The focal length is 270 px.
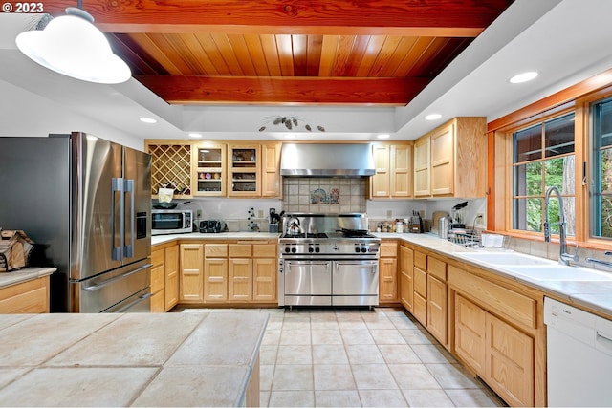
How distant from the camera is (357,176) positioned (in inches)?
143

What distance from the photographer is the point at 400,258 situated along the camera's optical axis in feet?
10.6

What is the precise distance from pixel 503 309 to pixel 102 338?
6.30ft

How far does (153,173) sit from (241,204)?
1190 mm

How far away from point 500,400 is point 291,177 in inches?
119

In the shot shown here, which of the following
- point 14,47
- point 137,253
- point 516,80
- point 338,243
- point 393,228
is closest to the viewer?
point 14,47

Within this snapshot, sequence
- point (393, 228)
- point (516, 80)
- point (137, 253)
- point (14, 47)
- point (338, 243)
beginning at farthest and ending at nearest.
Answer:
1. point (393, 228)
2. point (338, 243)
3. point (137, 253)
4. point (516, 80)
5. point (14, 47)

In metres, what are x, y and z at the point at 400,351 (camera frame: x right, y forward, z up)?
(0.81, 2.31, -1.27)

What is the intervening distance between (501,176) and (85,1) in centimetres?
341

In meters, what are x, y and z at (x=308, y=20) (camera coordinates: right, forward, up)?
(0.01, 1.58, 1.08)

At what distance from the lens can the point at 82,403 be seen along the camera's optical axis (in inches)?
19.0

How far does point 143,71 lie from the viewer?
260 centimetres

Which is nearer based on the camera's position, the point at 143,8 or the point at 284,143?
the point at 143,8

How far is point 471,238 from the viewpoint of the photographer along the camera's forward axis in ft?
8.59

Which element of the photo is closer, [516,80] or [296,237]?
[516,80]

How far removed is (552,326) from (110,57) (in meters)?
2.30

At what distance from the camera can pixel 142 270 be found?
2.32 meters

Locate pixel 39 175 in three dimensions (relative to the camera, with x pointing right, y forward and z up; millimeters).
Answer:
(-1655, 1675, 178)

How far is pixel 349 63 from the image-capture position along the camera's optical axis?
245 centimetres

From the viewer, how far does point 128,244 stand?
2.11 meters

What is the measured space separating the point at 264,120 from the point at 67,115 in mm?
1824

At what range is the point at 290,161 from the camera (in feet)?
11.3

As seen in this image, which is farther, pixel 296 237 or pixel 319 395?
pixel 296 237
